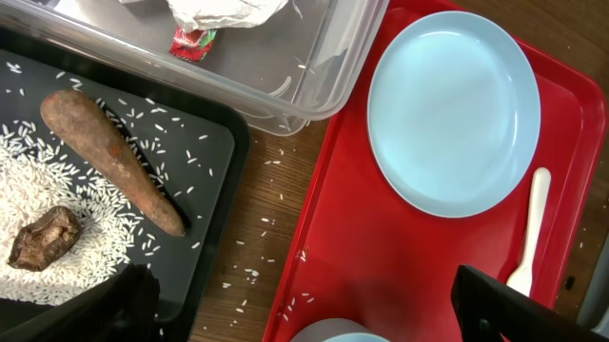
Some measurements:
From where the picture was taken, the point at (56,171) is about 0.22 m away.
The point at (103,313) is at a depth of 0.07 m.
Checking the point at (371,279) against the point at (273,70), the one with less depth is the point at (273,70).
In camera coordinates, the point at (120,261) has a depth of 0.23 m.
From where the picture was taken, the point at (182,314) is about 0.24 m away.
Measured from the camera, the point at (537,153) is 0.33 m away.
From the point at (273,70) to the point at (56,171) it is 0.18 m.
